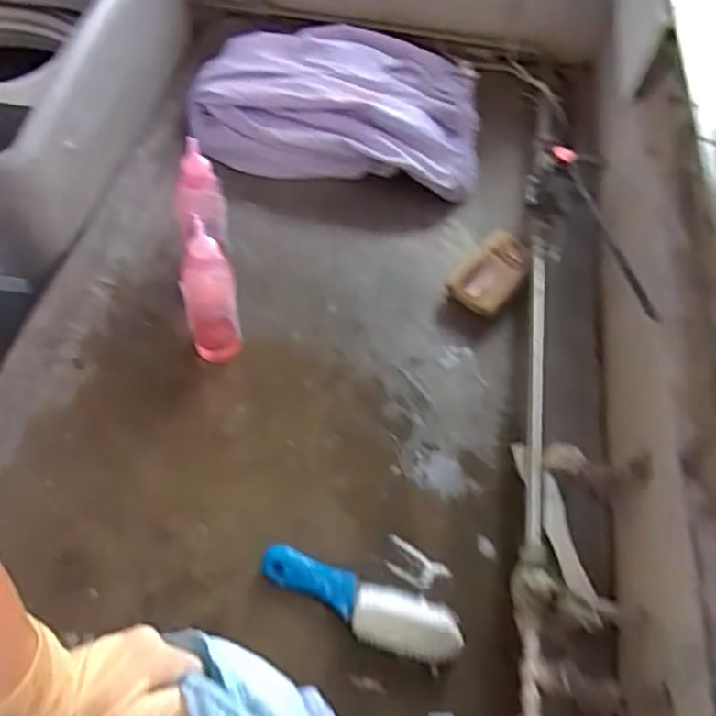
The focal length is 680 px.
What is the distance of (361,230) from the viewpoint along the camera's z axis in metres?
0.86

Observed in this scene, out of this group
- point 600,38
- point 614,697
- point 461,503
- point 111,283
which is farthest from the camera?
point 600,38

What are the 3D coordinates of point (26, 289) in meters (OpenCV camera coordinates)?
(-0.401, -0.086, 0.799)

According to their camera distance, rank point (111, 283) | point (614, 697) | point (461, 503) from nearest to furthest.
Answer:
point (614, 697) → point (461, 503) → point (111, 283)

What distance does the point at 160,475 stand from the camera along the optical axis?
0.64m

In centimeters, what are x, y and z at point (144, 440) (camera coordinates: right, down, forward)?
(-20.6, 7.6, 65.6)

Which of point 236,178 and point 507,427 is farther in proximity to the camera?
point 236,178

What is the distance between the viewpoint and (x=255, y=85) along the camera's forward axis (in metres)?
0.81

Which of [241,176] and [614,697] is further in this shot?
[241,176]

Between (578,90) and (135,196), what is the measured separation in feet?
2.28

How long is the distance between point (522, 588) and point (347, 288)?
14.66 inches

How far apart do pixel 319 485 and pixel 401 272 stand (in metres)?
0.29

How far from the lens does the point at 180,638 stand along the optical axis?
0.54 m

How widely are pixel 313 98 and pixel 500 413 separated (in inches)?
17.13

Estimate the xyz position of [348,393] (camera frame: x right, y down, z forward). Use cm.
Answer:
(-1.1, 3.3, 70.3)

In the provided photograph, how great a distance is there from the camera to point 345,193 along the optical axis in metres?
0.86

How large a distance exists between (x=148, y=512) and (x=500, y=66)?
813mm

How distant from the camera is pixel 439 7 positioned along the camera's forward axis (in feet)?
3.14

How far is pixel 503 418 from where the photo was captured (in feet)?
2.29

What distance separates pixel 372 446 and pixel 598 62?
68.2 centimetres

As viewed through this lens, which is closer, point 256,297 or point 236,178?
point 256,297

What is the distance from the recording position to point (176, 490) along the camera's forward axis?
632mm

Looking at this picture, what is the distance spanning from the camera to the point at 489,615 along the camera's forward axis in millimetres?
603
